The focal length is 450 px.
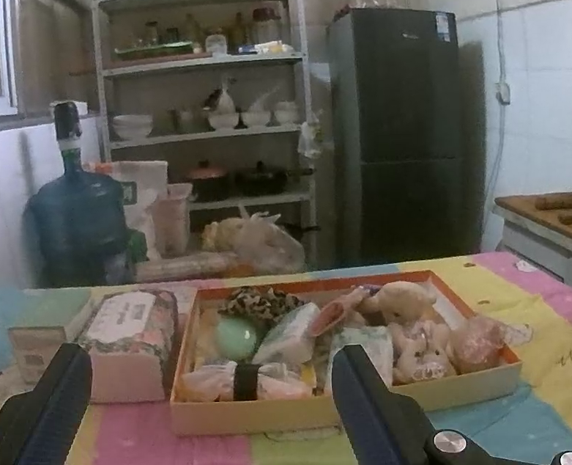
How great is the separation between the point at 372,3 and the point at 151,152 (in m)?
1.438

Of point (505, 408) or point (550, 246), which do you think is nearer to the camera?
point (505, 408)

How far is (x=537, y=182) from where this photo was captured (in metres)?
1.833

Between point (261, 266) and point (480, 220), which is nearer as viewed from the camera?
point (261, 266)

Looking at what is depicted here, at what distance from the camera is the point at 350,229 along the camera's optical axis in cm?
228.2

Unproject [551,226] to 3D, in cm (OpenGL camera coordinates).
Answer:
(70.4, 1.6, -104.4)

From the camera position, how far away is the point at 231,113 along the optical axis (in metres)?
2.110

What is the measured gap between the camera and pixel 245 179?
2.249 m

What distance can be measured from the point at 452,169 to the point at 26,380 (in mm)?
2157

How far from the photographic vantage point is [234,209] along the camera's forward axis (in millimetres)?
2242

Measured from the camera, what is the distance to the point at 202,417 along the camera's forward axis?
0.322 m

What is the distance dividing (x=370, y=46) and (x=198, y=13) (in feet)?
3.185

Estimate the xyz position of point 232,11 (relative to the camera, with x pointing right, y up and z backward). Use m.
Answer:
(-0.260, 1.212, -2.261)

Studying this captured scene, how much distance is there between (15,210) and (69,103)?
322 millimetres

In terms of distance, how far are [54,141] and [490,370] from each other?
1445 millimetres

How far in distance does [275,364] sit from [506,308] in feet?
1.030

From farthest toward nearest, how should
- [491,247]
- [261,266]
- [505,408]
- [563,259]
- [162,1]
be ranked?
[491,247], [162,1], [261,266], [563,259], [505,408]

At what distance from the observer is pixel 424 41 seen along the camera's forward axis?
1.924m

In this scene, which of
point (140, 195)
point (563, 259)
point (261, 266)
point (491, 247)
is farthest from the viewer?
point (491, 247)

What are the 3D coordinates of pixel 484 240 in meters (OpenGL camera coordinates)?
(1.096, -0.041, -2.316)

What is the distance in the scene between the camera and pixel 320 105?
2.424 meters

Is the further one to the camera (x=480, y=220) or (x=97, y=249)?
(x=480, y=220)

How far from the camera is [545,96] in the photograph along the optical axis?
5.483 ft
